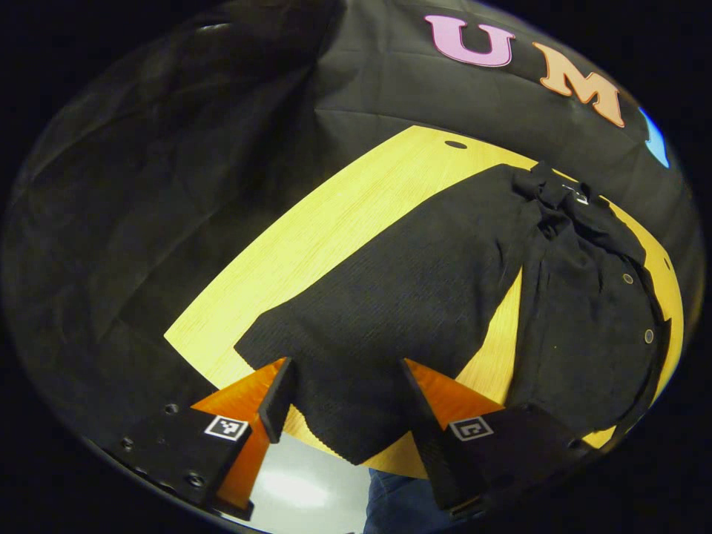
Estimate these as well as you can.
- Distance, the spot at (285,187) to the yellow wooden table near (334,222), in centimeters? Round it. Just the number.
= 60
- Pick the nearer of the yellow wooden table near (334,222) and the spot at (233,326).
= spot at (233,326)
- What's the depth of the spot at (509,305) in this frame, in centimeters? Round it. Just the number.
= 15
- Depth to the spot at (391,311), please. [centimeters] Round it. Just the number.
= 15
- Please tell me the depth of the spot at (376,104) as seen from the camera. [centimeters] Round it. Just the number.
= 64
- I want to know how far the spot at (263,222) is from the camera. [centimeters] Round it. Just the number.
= 68
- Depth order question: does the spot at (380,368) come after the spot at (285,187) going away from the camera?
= No.
